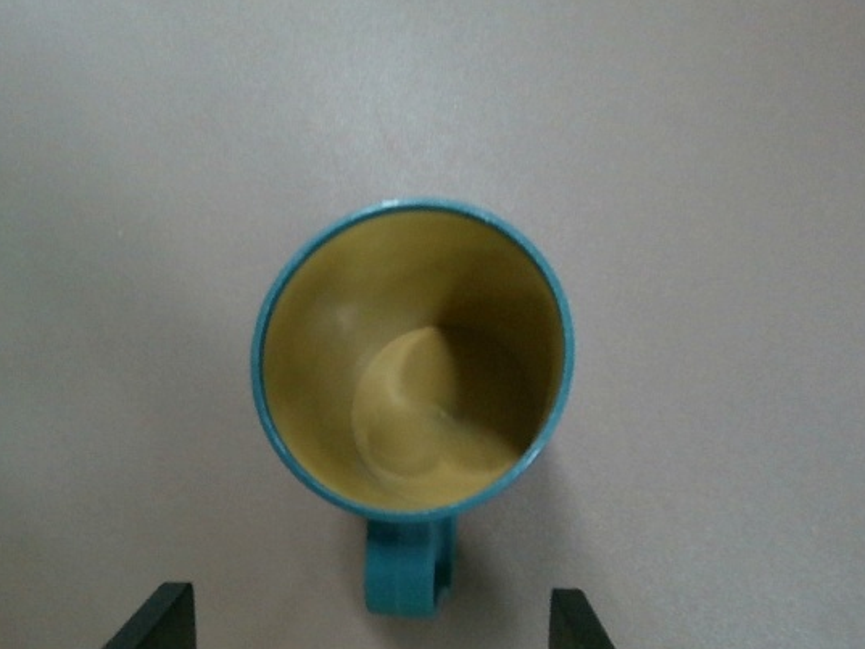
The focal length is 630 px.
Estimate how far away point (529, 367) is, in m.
0.232
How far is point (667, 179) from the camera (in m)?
0.254
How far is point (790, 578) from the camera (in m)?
0.216
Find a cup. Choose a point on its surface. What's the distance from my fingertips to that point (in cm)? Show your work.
Where the fingertips would meet: at (373, 623), depth ≈ 16.4 cm
Cup: at (413, 356), depth ≈ 25.0 cm
Forward = object depth − fingertip depth = 25.0 − 16.4 = 8.6 cm
Right of the fingertips ≈ 1.1 cm
Down from the fingertips ≈ -7.4 cm
Total distance = √(forward² + right² + down²) = √(8.6² + 1.1² + (-7.4)²) = 11.4 cm
